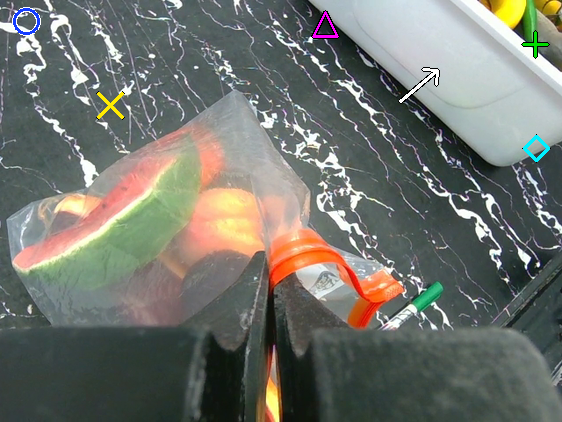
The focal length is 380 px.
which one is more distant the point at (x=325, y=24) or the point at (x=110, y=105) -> Given the point at (x=325, y=24) and the point at (x=110, y=105), the farther one from the lens is the point at (x=325, y=24).
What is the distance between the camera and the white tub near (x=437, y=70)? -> The image puts the white tub near (x=437, y=70) at a depth of 438 millimetres.
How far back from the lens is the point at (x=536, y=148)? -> The depth at the point at (x=536, y=148) is 431 millimetres.
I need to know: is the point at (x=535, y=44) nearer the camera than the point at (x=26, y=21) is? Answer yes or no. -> no
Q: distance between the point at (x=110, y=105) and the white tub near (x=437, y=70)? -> Measured in 3D, the distance from the point at (x=110, y=105) to the white tub near (x=437, y=70) is 361 millimetres.
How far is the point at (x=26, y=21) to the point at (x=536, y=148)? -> The distance of the point at (x=26, y=21) from the point at (x=536, y=148) is about 570 millimetres.
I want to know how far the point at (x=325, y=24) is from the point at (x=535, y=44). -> From the point at (x=325, y=24) to the point at (x=535, y=44) it is 256 millimetres.
